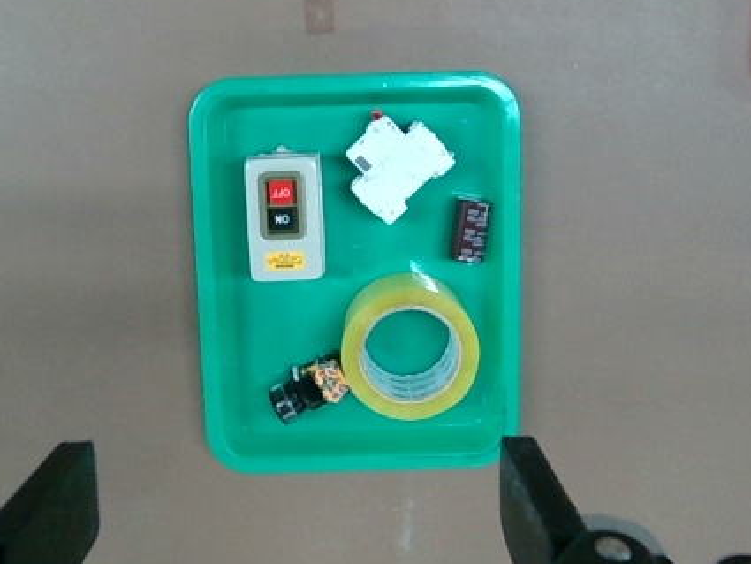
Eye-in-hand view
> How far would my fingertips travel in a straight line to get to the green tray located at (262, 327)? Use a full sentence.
Distance from the claw tips to the green tray is estimated at 0.434 meters.
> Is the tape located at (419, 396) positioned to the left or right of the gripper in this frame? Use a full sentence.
The side of the gripper that the tape located at (419, 396) is on is the right.
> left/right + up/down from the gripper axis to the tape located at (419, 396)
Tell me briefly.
Move 0.070 meters to the right and 0.137 meters down.
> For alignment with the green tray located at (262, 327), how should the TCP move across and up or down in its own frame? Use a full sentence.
Move the gripper 0.061 meters to the left and 0.091 meters down.
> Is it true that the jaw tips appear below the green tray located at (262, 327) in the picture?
Yes.
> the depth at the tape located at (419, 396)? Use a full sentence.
From where the picture was taken, the tape located at (419, 396) is about 0.555 meters away.
